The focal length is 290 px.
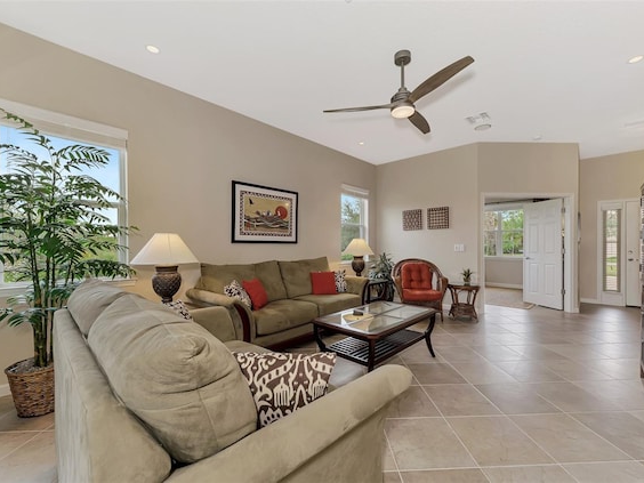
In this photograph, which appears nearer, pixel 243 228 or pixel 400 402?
pixel 400 402

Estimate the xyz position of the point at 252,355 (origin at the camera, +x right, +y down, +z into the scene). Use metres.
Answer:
(-0.25, 0.42, 1.06)

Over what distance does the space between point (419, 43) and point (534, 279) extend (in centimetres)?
486

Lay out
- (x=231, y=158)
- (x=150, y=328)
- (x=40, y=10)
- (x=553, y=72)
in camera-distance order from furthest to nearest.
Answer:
(x=231, y=158)
(x=553, y=72)
(x=40, y=10)
(x=150, y=328)

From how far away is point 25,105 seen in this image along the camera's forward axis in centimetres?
232

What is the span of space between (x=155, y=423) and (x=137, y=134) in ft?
9.93

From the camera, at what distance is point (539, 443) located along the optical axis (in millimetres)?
1686

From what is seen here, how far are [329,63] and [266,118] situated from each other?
1.45 meters

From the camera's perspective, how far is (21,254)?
82.0 inches

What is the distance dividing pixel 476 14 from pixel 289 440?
9.02ft

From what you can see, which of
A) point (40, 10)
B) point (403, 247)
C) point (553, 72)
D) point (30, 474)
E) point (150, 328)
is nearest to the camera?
point (150, 328)

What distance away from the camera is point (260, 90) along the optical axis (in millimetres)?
3105

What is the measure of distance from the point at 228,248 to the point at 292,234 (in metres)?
1.02

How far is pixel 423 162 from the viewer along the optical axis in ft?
17.4

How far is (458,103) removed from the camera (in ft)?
10.8

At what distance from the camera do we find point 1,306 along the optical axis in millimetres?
2238

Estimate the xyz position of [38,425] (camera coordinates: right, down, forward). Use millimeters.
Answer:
(-1858, 1205, 1920)

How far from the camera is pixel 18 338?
7.64ft

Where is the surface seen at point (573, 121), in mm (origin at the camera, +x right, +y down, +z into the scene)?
(3351, -1594, 3768)

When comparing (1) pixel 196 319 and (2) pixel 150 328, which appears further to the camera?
(1) pixel 196 319

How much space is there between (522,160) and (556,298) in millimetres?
2419

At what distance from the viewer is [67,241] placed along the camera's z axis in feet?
6.97

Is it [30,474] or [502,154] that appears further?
[502,154]
